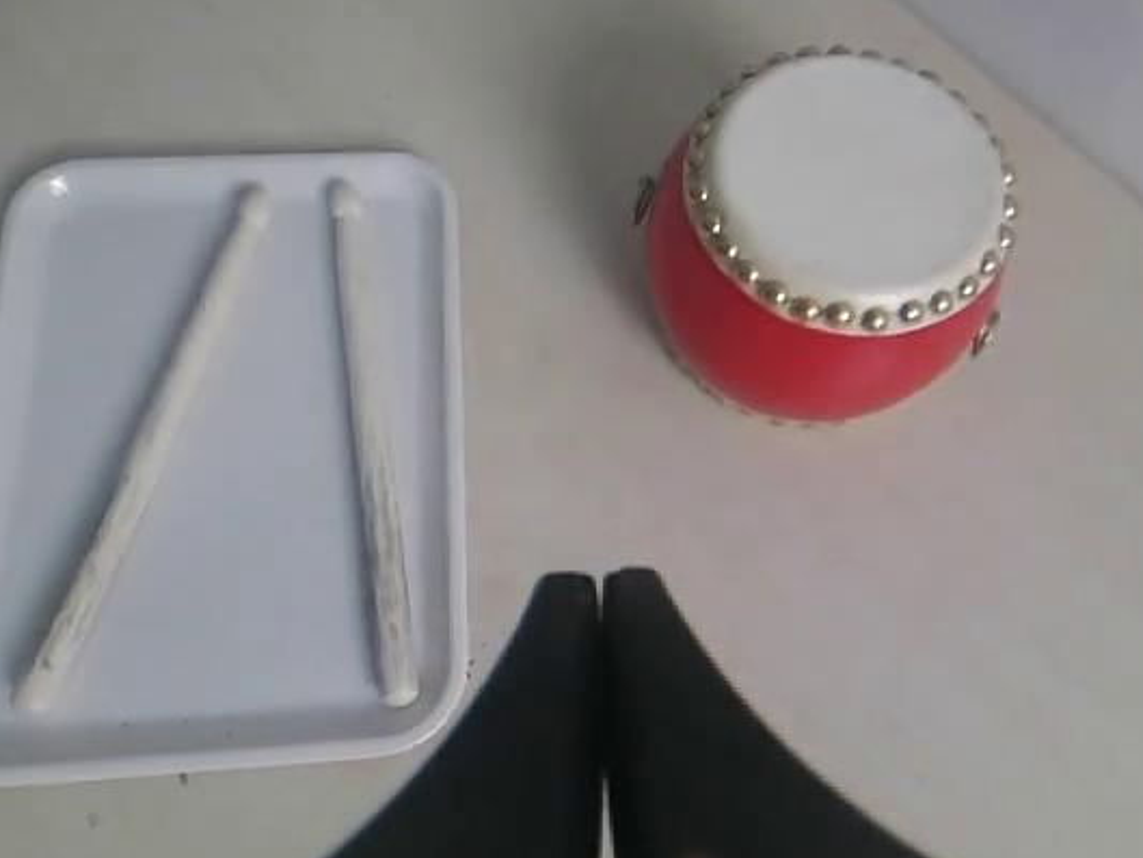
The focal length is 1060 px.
What distance is the red drum from the camera at in cm? Roughly is fine. Leave out the unit. 37
width of the red drum in cm? Roughly is fine. Leave out the unit. 13
Estimate, in the real 3D scene, the distance from the stick at pixel <70, 634> to the white tray at pixel <227, 658>. (in cm) Roughly is fine. Leave out the unit. 6
